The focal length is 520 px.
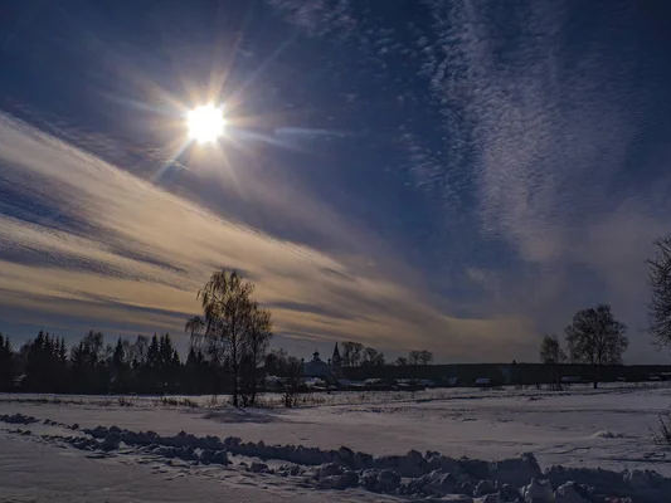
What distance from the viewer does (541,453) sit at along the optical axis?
44.3 feet

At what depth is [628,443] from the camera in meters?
15.4

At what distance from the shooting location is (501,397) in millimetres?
51089

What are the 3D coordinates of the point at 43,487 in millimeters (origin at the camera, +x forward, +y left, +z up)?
(9863, 5499, -4457)

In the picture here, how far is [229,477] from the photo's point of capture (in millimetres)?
10880

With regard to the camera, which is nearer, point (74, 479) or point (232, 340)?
point (74, 479)

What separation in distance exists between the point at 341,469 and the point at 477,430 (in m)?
11.6

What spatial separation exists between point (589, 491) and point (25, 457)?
13395 mm

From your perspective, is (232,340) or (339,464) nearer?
(339,464)

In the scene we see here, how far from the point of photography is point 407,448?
14.9 m

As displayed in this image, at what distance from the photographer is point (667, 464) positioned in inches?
458

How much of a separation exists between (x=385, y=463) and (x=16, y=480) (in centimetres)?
752

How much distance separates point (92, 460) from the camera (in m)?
13.0

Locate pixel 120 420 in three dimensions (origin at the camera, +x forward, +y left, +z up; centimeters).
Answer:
(2501, 1031, -814)

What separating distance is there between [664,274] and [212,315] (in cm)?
3729

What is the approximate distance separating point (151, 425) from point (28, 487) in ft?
42.9

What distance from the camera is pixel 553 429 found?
20844 mm

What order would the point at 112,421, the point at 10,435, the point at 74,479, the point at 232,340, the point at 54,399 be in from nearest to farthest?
the point at 74,479 < the point at 10,435 < the point at 112,421 < the point at 232,340 < the point at 54,399

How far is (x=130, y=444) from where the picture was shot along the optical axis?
52.4 feet

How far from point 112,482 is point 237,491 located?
270cm

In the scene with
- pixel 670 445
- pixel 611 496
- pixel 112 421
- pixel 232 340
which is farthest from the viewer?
pixel 232 340

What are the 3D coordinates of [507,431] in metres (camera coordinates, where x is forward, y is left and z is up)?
(19.98, -6.71, -7.04)
